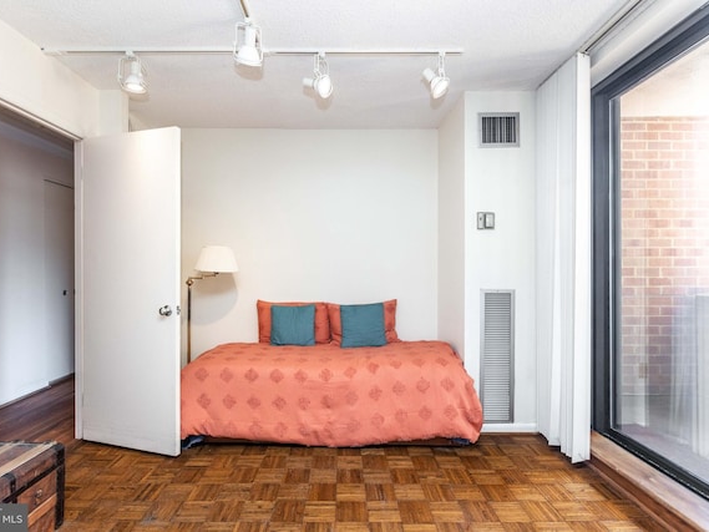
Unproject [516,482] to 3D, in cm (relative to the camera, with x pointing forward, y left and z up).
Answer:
(243, -94, -127)

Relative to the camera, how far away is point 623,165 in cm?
266

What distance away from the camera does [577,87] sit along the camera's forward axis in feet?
8.43

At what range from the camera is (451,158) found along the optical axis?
351cm

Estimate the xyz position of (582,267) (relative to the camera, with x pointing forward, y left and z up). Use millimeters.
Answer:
(2570, -1395, -7)

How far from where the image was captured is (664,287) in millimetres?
2381

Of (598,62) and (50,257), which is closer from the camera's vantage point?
(598,62)

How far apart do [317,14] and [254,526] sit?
2.60 metres

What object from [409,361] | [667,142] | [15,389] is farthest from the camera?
[15,389]

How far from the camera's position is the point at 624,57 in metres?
2.49

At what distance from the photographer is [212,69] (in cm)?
271

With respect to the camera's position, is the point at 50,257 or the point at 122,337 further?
the point at 50,257

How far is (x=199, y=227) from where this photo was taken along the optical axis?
154 inches

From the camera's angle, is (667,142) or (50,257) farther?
(50,257)

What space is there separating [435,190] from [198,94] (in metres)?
2.23

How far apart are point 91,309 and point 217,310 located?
1192mm

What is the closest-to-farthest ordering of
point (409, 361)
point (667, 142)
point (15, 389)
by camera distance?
point (667, 142) → point (409, 361) → point (15, 389)

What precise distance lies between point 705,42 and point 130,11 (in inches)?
115

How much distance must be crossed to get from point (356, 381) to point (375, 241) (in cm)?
152

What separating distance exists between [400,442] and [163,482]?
60.9 inches

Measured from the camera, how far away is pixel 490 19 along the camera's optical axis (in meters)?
2.22

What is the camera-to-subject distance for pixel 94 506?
83.0 inches

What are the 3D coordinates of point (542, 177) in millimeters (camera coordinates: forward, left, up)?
(3000, -1348, 636)
